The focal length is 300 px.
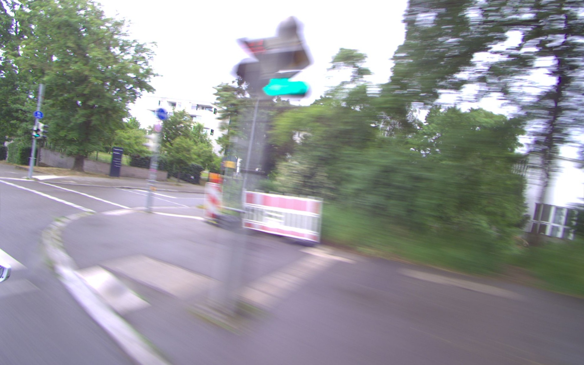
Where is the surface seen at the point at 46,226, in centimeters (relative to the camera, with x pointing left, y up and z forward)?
(554, -78, 672)

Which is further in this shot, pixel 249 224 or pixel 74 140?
pixel 74 140

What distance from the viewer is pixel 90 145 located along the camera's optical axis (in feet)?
70.1

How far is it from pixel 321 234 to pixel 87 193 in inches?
497

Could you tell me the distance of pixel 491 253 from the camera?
6.30 m

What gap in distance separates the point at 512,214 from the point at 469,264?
1338 inches

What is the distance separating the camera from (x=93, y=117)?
20289mm

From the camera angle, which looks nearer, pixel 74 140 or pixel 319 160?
pixel 319 160

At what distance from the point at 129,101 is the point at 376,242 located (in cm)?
2336

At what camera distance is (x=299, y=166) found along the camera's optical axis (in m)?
10.3

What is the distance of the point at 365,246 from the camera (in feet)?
22.5

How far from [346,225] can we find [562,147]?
8.21m

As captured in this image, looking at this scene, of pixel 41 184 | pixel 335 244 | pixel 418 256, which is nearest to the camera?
pixel 418 256

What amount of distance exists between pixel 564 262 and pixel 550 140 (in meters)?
3.82

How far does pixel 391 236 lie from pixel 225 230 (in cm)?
415

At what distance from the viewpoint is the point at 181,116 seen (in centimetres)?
3855

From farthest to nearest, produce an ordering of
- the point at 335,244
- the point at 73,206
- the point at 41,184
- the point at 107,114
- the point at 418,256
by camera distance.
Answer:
the point at 107,114, the point at 41,184, the point at 73,206, the point at 335,244, the point at 418,256

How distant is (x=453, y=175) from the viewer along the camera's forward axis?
6858mm

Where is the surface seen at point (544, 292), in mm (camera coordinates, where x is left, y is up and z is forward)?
(-4270, -1667, 5112)

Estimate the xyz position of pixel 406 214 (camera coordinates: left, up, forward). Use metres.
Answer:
(-2.51, -0.52, 6.66)

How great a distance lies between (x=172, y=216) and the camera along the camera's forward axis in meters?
10.3

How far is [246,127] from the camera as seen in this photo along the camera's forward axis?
17.9 metres

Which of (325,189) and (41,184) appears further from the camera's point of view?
(41,184)
